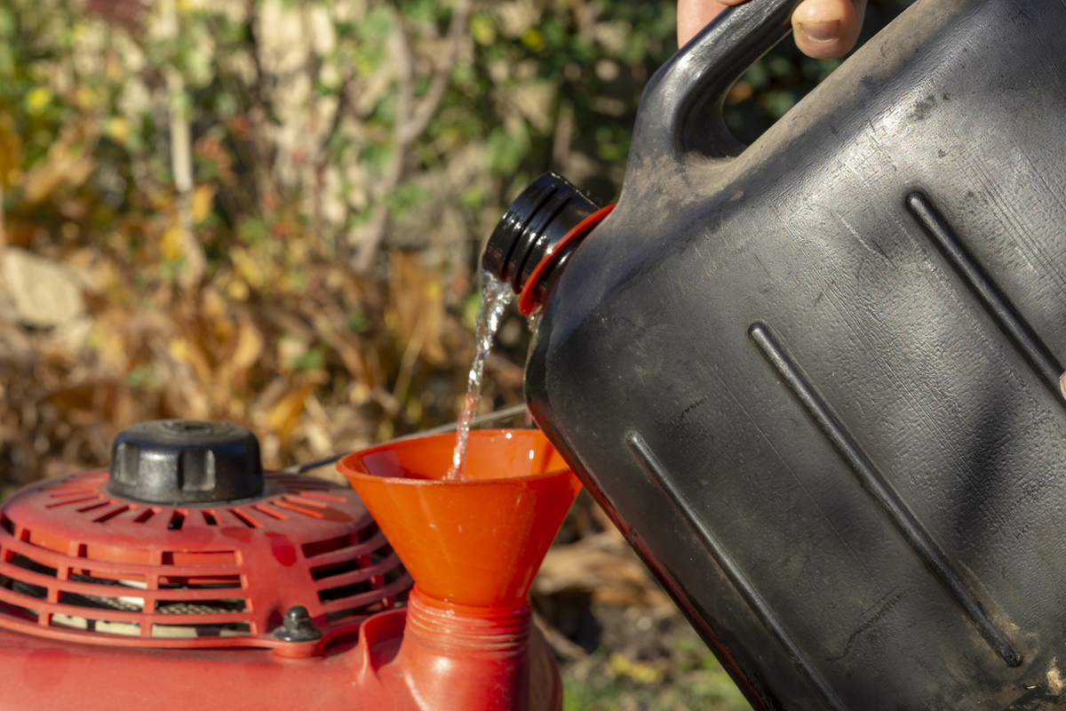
(1) How far is the funnel rim at (414, 481) from me, looking through this camera? Answer in centimeters.
Solution: 60.7 centimeters
(2) How far is the black fuel cap at (186, 463) from me, looking through this camera? Answer in centimeters.
Solution: 69.9 centimeters
(3) How far is the mower vent slot at (201, 631) from me, looking through this camera? Answer in centimeters.
Solution: 66.9 centimeters
(4) How far is the red sealing ring at (556, 252) from me, looking through this camera? Answer in centimeters.
Solution: 64.3 centimeters
